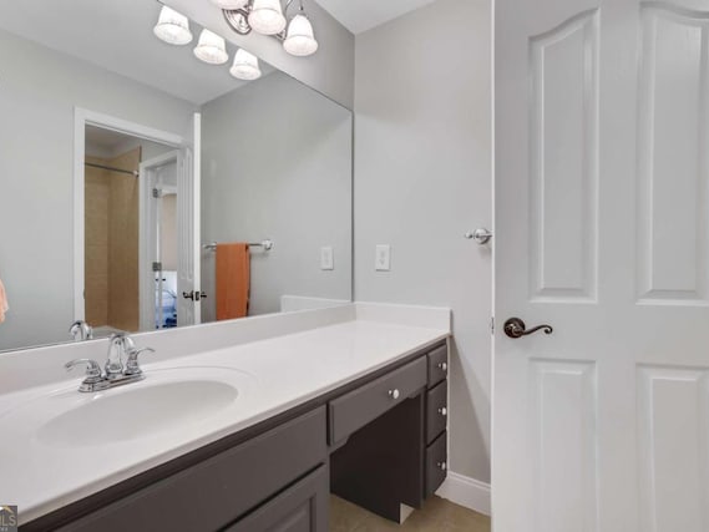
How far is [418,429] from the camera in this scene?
1440 mm

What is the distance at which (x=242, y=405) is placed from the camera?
74 centimetres

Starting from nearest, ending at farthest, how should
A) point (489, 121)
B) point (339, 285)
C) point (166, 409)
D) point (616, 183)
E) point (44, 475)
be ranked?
point (44, 475) → point (166, 409) → point (616, 183) → point (489, 121) → point (339, 285)

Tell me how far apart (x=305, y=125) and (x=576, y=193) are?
119 cm

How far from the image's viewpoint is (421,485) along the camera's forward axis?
144 centimetres

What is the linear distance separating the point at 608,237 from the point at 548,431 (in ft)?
2.04

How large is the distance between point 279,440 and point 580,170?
112 cm

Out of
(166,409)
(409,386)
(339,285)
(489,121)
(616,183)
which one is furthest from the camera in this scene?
(339,285)

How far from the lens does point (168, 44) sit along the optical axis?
1.14 m

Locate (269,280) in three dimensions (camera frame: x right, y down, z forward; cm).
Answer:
(-38, 7, 154)

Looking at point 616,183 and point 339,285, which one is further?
point 339,285

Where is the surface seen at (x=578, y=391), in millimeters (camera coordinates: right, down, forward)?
(680, 383, 1123)

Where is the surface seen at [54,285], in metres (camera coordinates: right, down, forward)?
(-0.78, 0.05, 0.89)

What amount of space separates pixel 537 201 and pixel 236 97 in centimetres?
115

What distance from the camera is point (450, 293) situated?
1.64 meters

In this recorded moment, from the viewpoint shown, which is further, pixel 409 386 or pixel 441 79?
pixel 441 79

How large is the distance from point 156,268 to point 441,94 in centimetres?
142

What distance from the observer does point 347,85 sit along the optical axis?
190 centimetres

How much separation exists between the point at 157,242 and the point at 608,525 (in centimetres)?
163

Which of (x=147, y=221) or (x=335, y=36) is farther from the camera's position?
(x=335, y=36)

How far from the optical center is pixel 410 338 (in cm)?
148

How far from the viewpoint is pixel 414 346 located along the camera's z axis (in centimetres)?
132

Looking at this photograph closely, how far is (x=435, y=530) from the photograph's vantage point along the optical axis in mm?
1464
